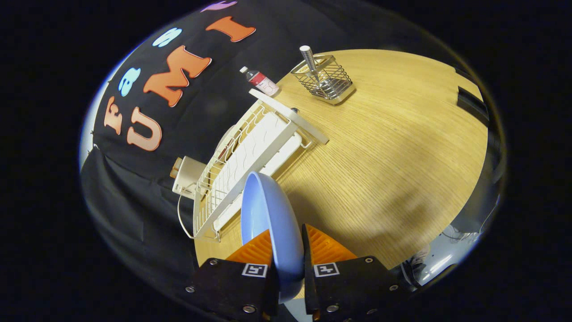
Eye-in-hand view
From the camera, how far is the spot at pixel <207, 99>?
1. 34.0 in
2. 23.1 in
2.

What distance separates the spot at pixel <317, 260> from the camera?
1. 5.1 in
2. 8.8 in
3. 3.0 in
3.

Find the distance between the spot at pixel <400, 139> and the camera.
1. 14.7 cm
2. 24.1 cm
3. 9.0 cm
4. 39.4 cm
1.

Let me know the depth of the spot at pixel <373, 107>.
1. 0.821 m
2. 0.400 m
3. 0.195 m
3.

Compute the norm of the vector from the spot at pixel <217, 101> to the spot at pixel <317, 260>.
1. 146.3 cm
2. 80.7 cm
2.

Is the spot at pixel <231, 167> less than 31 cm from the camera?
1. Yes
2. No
2.

